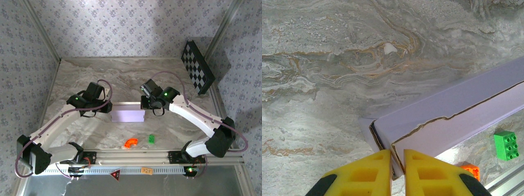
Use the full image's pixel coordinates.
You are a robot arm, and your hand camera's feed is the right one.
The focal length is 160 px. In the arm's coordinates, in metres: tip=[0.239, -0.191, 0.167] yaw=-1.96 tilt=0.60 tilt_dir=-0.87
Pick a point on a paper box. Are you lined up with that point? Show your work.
Paper box: pixel (454, 118)
Going straight down, the gripper lands at: (367, 130)
Error right in the picture ~ 0.043 m
Error up in the picture ~ 0.022 m
Picture right, in the arm's axes = (cos(yaw), sin(yaw)) = (cos(-1.96), sin(-1.96)) = (-0.379, -0.925)
Picture up, in the arm's axes = (-sin(yaw), cos(yaw)) = (0.925, -0.379)
Move = error right * picture right + error up * picture up = 0.043 * (-0.379, -0.925) + 0.022 * (0.925, -0.379) = (0.004, -0.048) m
Target = tip + move = (0.239, -0.191) + (0.004, -0.048) = (0.243, -0.239) m
Length of the move = sqrt(0.004**2 + (-0.048)**2) = 0.048 m
Lined up (within 0.02 m)? 0.048 >= 0.02, so no
